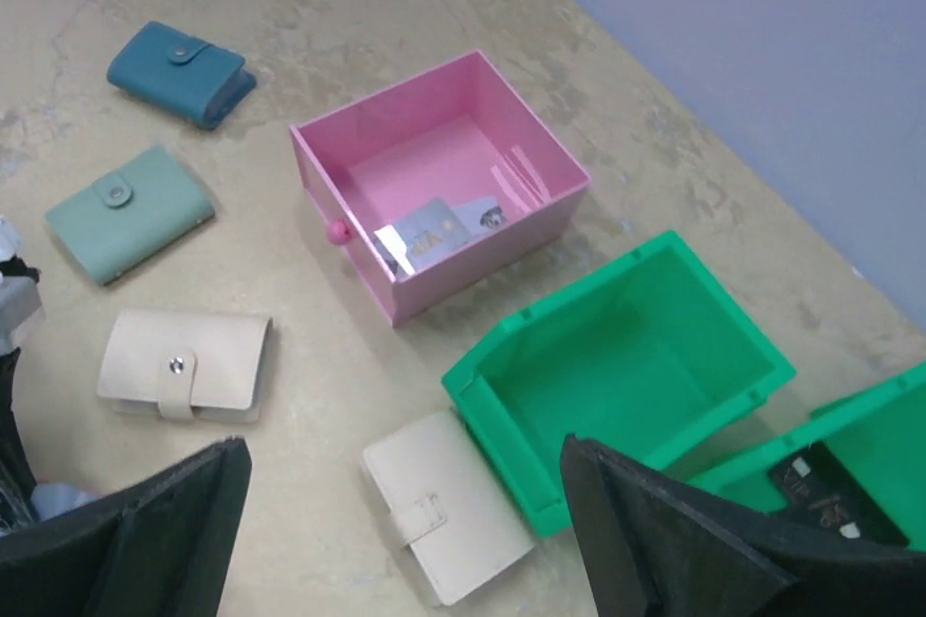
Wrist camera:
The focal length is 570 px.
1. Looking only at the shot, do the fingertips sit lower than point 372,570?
no
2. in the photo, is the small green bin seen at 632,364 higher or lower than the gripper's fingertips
higher
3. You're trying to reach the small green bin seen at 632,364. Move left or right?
right
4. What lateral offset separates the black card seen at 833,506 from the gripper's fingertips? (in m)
right: 0.293 m
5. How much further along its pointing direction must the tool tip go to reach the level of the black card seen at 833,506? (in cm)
11.4 cm
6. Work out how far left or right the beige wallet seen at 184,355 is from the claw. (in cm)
left: 15.0 cm
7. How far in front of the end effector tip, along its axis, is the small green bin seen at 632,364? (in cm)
21.0 cm
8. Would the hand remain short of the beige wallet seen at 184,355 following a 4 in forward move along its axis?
yes
